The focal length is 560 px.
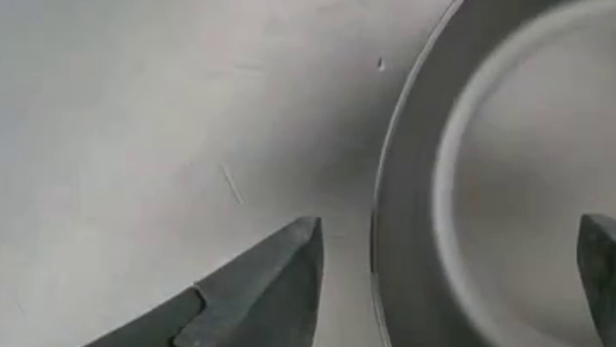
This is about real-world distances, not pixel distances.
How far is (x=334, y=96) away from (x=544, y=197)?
0.074m

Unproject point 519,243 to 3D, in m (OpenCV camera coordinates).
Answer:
(0.068, 0.023, 0.171)

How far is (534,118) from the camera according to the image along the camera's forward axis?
0.541ft

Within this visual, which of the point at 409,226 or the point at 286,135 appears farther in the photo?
the point at 286,135

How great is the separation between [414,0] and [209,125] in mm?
74

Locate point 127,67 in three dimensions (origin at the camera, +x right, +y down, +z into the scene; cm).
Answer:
(-5.4, -3.3, 17.9)

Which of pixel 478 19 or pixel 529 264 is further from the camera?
pixel 529 264

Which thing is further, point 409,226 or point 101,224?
point 101,224

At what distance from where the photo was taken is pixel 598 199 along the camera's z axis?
166mm

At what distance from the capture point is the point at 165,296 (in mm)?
188

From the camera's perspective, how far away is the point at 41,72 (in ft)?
0.597

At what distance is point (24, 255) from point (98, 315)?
1.15 inches

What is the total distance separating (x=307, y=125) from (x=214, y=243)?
0.156 feet

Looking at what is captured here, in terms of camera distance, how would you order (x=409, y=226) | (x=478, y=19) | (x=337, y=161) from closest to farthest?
(x=478, y=19) → (x=409, y=226) → (x=337, y=161)

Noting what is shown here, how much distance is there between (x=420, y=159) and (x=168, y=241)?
0.276 feet

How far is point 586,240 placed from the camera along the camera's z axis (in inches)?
3.80

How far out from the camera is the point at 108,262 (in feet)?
0.616

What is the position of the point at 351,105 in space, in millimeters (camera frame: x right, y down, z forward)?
(14, -21, 173)

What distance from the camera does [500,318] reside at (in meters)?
0.172

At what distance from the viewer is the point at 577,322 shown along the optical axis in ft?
0.562

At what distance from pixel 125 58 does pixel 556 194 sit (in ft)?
0.462

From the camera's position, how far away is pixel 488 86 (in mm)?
163

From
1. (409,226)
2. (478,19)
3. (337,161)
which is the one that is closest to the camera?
(478,19)
